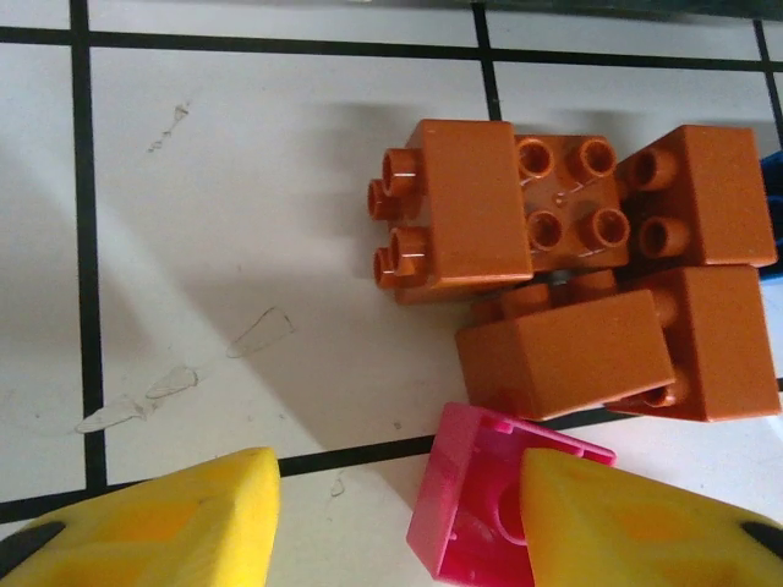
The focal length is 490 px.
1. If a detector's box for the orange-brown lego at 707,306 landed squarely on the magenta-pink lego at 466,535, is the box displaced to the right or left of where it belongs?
left
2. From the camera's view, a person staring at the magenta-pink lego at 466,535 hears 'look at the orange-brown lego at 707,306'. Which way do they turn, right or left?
right
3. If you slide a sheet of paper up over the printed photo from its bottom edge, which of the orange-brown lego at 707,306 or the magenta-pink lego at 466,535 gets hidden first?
the magenta-pink lego
